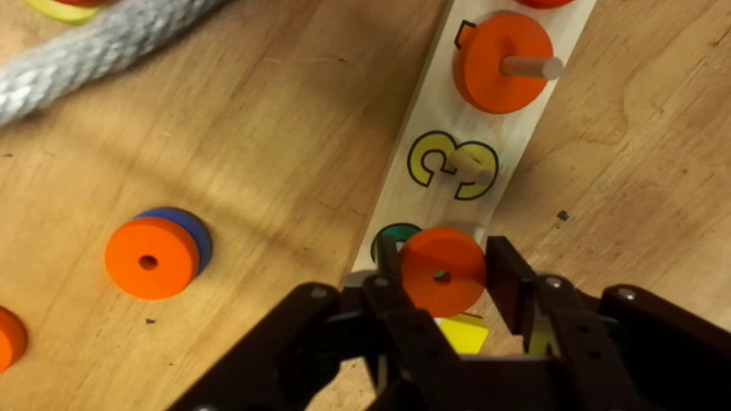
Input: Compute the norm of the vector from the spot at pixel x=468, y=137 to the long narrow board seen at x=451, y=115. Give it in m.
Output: Around 0.013 meters, point to point.
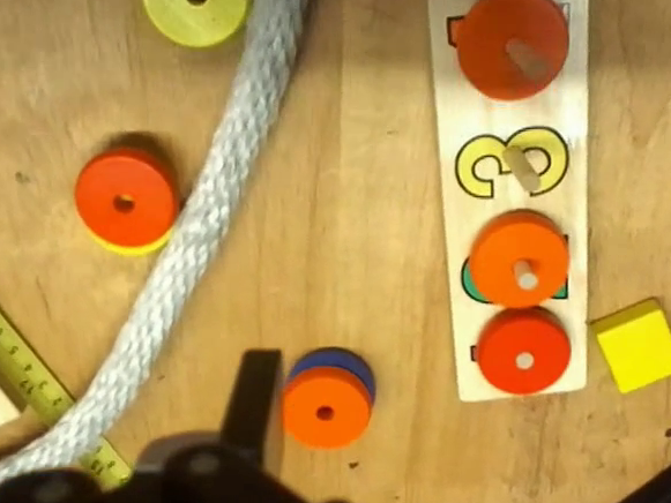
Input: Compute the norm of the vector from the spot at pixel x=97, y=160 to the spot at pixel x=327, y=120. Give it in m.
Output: Around 0.083 meters, point to point.
